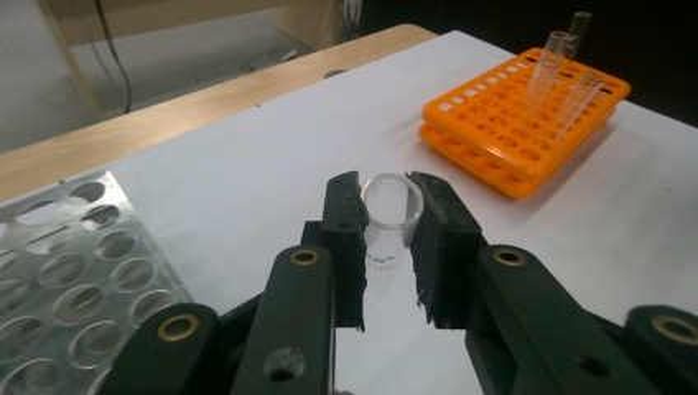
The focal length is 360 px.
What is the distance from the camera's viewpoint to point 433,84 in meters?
0.471

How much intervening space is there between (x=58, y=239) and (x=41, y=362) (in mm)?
65

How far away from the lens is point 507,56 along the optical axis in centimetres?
54.6

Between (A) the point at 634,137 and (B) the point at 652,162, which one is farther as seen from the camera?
(A) the point at 634,137

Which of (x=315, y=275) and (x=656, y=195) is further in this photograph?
(x=656, y=195)

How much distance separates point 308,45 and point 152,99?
90.0 cm

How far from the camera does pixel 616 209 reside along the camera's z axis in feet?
1.093

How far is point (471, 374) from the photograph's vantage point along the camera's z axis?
221 millimetres

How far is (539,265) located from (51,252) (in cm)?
21.3

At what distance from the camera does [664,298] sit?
10.63 inches

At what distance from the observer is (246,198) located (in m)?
0.309

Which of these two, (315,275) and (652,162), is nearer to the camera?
(315,275)

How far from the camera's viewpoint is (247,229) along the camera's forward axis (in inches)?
11.25

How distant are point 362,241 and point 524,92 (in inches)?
14.31

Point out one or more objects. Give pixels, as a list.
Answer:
- clear glass test tube [387,204]

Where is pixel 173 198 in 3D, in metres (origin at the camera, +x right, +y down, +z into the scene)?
(-0.149, 0.001, 0.302)

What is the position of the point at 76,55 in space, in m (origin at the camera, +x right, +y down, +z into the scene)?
(-0.956, -0.501, 1.244)

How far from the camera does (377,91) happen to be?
17.63 inches
